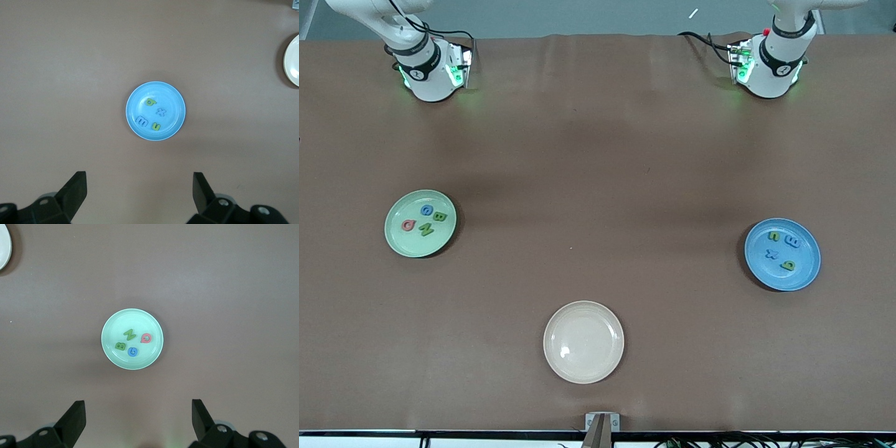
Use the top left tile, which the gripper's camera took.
the blue plate @ x=173, y=99 physical width: 20.0 cm
the blue plate @ x=173, y=99 distance from lens: 62.0 cm
